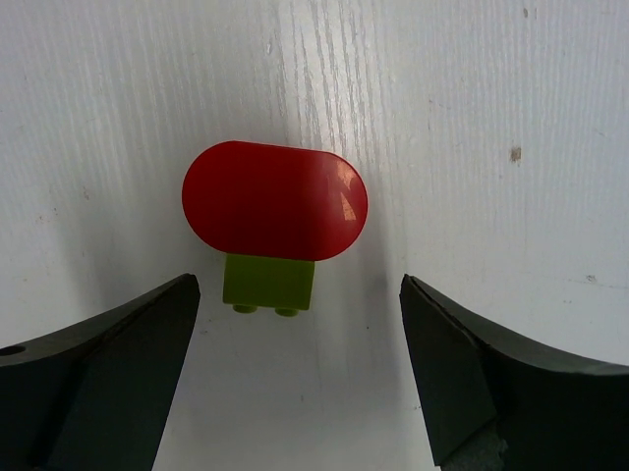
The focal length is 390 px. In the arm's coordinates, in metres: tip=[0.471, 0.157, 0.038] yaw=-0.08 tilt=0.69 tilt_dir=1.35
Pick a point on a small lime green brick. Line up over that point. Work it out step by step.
Small lime green brick: at (268, 283)
Going straight down, the gripper lands at: (298, 284)
Error right in the image ≈ -0.011 m
Error up in the image ≈ 0.003 m
Image right, in the arm's axes = (cos(yaw), sin(yaw)) = (cos(-0.08), sin(-0.08)) = (0.997, -0.080)
Image up, in the arm's axes = (-sin(yaw), cos(yaw)) = (0.080, 0.997)
Move = error right * image right + error up * image up = -0.011 * (0.997, -0.080) + 0.003 * (0.080, 0.997) = (-0.011, 0.004) m
Target = tip + move = (0.471, 0.157) + (-0.011, 0.004) = (0.460, 0.161) m
Length of the move = sqrt((-0.011)^2 + 0.004^2) = 0.012 m
Lined up before moving (within 0.02 m)? 0.012 < 0.02, so yes
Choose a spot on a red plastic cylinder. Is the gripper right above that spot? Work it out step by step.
Red plastic cylinder: at (275, 201)
Going straight down, the gripper lands at: (298, 284)
Error right in the image ≈ -0.009 m
Error up in the image ≈ 0.032 m
Image right, in the arm's axes = (cos(yaw), sin(yaw)) = (cos(-0.08), sin(-0.08)) = (0.997, -0.080)
Image up, in the arm's axes = (-sin(yaw), cos(yaw)) = (0.080, 0.997)
Move = error right * image right + error up * image up = -0.009 * (0.997, -0.080) + 0.032 * (0.080, 0.997) = (-0.006, 0.033) m
Target = tip + move = (0.471, 0.157) + (-0.006, 0.033) = (0.465, 0.190) m
Length of the move = sqrt((-0.006)^2 + 0.033^2) = 0.034 m
Lined up (within 0.02 m)? 0.034 >= 0.02, so no
